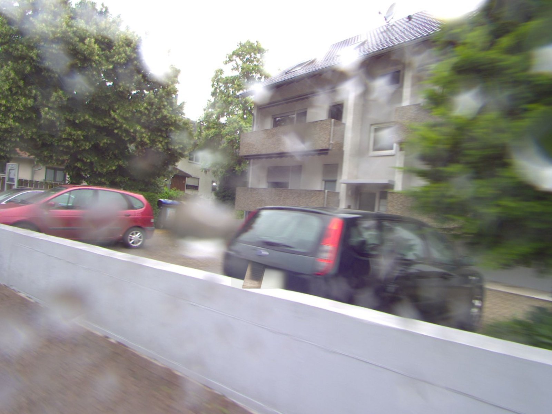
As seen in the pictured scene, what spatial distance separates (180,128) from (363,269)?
1419cm

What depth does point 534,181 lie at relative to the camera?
1973mm

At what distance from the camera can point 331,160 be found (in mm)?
15585

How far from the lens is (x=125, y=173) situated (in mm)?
17194

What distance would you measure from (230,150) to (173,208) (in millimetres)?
12857

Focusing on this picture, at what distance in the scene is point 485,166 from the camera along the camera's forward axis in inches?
93.3

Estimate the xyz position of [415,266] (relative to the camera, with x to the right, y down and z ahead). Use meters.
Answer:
(1.02, 0.42, 2.49)

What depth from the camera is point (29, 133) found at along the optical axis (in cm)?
1246

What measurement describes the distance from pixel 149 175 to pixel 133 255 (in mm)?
9163

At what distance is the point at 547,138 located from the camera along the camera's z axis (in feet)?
6.49

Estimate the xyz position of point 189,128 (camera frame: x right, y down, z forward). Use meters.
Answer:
(-3.95, -3.42, 15.57)

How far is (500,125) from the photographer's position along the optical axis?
211 cm

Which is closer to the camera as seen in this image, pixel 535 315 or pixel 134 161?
pixel 535 315

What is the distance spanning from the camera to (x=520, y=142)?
81.3 inches

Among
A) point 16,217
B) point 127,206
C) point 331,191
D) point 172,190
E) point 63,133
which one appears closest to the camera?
point 16,217

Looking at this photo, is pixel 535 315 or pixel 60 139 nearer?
pixel 535 315

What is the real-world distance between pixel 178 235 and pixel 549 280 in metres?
13.8

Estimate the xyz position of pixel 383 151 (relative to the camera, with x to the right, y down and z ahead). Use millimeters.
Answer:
(4284, -2124, 13747)

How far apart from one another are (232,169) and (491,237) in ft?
85.0

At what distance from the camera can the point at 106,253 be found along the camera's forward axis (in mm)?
8587

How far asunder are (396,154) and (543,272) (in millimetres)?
11530

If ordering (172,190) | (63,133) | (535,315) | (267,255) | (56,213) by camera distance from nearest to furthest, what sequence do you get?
(267,255), (535,315), (56,213), (63,133), (172,190)
